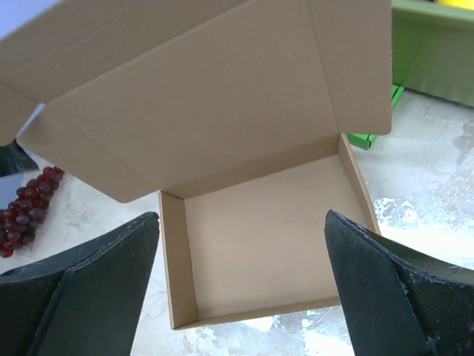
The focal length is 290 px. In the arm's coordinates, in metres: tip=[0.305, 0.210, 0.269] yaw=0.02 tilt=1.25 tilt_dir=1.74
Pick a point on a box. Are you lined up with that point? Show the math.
Box: at (219, 105)
Where the gripper would land if lowered straight down: (318, 258)
Error right in the picture ≈ -0.059 m
Error up in the picture ≈ 0.135 m
Picture right, in the arm's axes = (cos(yaw), sin(yaw)) = (cos(0.02), sin(0.02)) = (1.000, 0.020)
Picture up, in the arm's axes = (-sin(yaw), cos(yaw)) = (-0.020, 1.000)
Move = error right · picture right + error up · picture up = -0.059 · (1.000, 0.020) + 0.135 · (-0.020, 1.000) = (-0.062, 0.134) m
Goal = tip + move = (0.305, 0.210) + (-0.062, 0.134) = (0.243, 0.344) m
Distance to move = √((-0.062)² + 0.134²) = 0.148 m
Lined up (within 0.02 m)? 0.148 ≥ 0.02, so no
